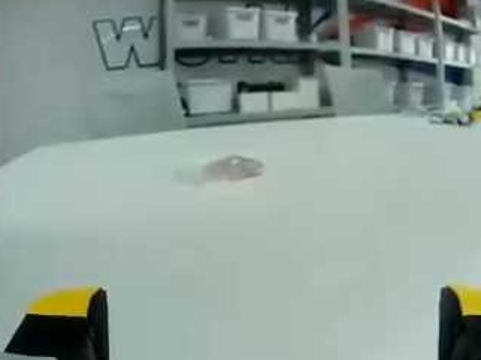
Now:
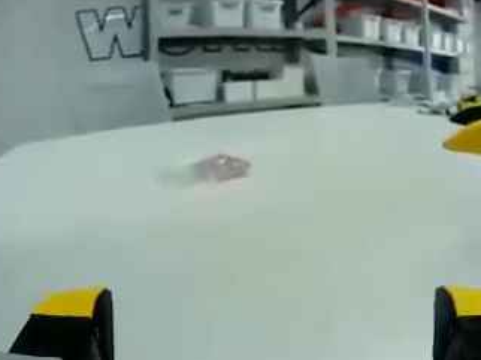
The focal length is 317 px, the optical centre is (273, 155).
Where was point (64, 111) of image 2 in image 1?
[81, 118]
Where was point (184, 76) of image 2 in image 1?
[200, 87]
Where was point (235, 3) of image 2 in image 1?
[250, 15]
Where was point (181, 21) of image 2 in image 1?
[197, 32]
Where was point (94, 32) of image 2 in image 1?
[111, 41]
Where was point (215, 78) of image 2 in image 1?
[231, 89]
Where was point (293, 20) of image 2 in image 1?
[308, 32]
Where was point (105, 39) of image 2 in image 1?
[122, 49]
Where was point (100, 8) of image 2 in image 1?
[117, 18]
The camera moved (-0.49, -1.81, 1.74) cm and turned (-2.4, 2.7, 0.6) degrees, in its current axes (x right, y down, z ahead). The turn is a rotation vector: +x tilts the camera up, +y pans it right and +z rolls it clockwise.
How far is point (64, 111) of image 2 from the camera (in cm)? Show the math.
Match in image 1: (81, 118)
Lens distortion: too large to triangulate
Depth ≈ 213.9 cm
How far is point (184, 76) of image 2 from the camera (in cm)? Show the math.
Match in image 1: (200, 87)
Lens distortion: small
Corrected for the turn = (200, 87) rotated by (2.4, -2.7, -0.6) degrees = (182, 73)
Parallax in y = 73 − 76 = -3 px, too small to triangulate
Depth ≈ 230.1 cm
